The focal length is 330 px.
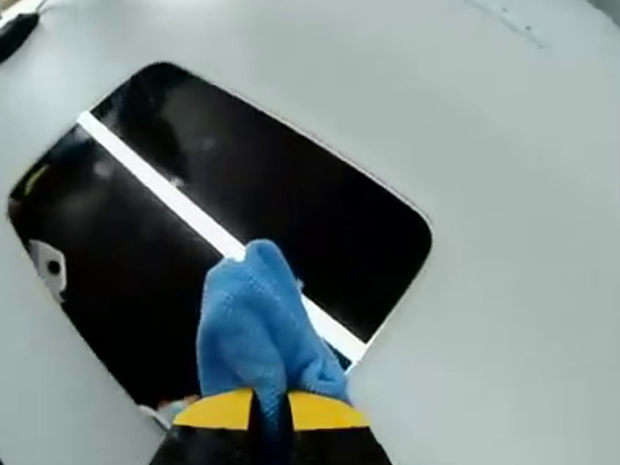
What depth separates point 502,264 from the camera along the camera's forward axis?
0.527 ft

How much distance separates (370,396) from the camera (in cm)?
13.3

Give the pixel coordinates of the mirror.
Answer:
(203, 158)

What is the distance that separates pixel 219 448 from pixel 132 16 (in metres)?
0.358

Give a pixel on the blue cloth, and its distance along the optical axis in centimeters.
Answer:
(263, 330), 11.7 centimeters

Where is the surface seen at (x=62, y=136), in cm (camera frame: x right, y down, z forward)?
(-16.9, -7.1, 17.8)

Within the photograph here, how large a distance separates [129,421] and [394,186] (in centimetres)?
17.8

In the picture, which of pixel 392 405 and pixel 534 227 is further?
pixel 534 227

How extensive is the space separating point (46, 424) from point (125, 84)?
23.0cm

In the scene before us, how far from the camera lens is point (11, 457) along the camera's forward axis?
9.7cm

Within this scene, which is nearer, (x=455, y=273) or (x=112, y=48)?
(x=455, y=273)

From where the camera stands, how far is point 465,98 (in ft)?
0.683

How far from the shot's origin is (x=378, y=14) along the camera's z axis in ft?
0.810

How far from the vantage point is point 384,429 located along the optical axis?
0.127 metres

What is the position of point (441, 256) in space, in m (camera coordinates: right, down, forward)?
(0.067, 0.011, 0.160)

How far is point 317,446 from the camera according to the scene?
71 mm

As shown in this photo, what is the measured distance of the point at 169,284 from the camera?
143 millimetres

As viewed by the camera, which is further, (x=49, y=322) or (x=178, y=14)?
(x=178, y=14)

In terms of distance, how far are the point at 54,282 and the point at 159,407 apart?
90 mm

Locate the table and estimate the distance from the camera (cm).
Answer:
(520, 174), 18.6 cm
